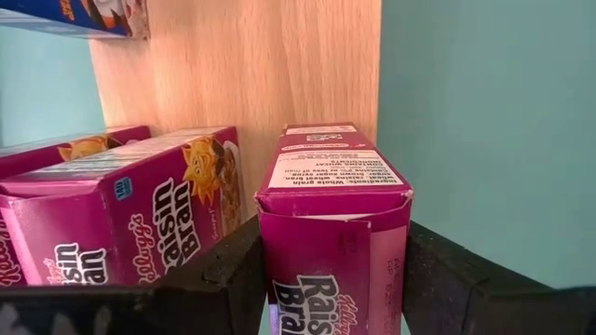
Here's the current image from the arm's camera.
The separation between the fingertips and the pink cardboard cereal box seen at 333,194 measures 0.036 metres.
